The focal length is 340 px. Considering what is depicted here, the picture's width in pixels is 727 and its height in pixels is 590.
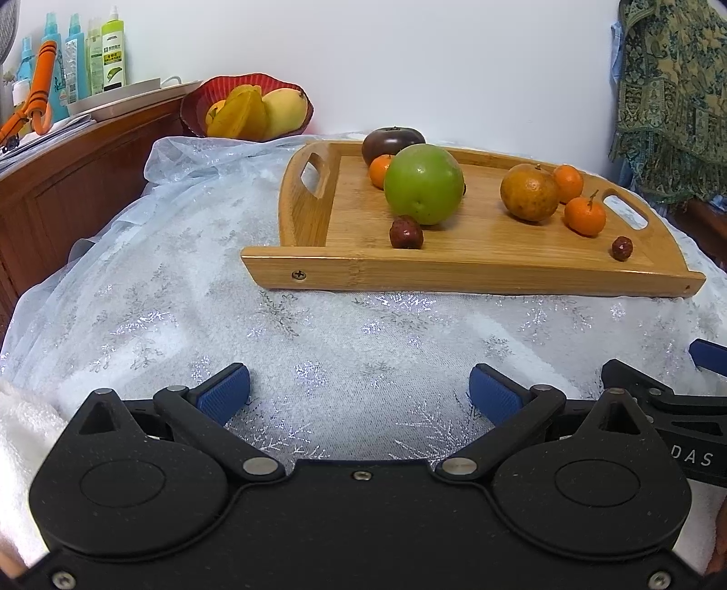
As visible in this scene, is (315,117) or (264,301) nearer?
(264,301)

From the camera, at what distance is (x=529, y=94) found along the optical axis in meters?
0.584

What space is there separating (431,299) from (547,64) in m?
0.698

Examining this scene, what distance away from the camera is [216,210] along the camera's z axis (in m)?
0.283

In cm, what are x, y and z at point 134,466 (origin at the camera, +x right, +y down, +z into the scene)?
(-4.6, 3.7, 5.0)

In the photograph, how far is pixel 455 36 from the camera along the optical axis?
0.520 meters

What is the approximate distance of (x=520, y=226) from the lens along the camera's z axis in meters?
0.262

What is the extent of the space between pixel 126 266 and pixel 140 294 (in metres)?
0.050

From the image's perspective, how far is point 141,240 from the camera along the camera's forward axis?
0.252 metres

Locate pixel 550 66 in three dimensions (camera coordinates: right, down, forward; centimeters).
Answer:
(41.2, -47.9, 53.7)

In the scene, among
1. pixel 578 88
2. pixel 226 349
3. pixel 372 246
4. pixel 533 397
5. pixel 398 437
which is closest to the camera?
pixel 533 397

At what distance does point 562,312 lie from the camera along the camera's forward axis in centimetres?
18.9

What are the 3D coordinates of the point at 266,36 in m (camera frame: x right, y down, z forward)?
(-0.188, -0.491, 0.515)

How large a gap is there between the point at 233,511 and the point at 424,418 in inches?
4.24

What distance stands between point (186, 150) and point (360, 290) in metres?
0.314

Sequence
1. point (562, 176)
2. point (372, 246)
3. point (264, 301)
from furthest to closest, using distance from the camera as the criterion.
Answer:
point (562, 176) > point (372, 246) > point (264, 301)

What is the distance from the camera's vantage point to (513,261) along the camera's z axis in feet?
0.604

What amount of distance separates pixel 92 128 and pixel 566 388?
49.7 cm

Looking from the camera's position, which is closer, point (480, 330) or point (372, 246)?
point (480, 330)

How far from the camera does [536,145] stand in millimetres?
655

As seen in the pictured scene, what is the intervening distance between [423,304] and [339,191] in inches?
6.02

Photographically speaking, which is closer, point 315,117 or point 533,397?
point 533,397

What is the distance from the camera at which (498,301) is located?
7.68 inches
